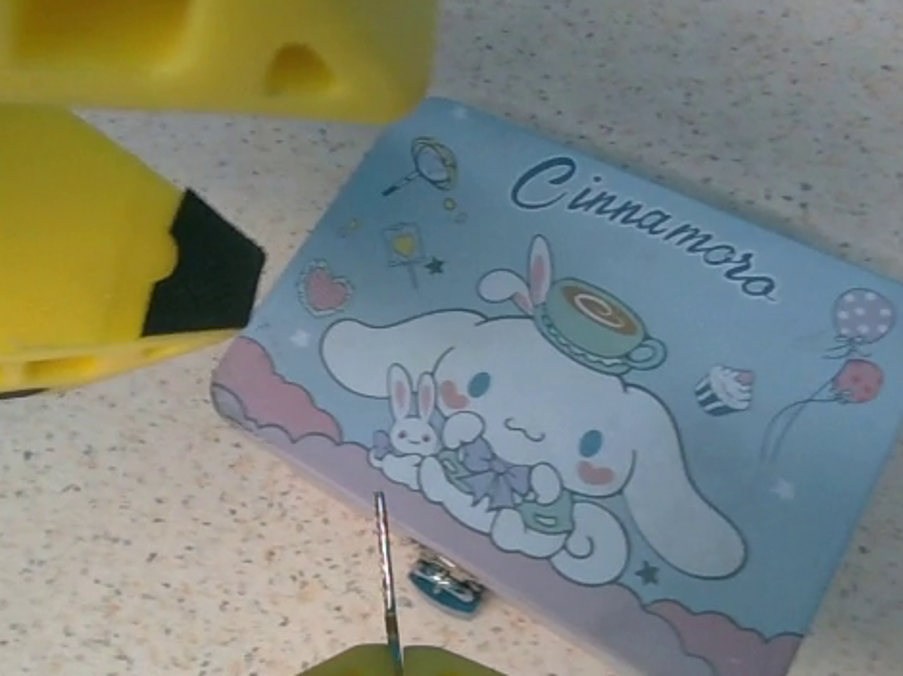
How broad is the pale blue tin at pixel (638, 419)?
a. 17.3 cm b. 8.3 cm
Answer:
a. 17.3 cm
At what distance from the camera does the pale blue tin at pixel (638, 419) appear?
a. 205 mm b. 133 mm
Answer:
a. 205 mm
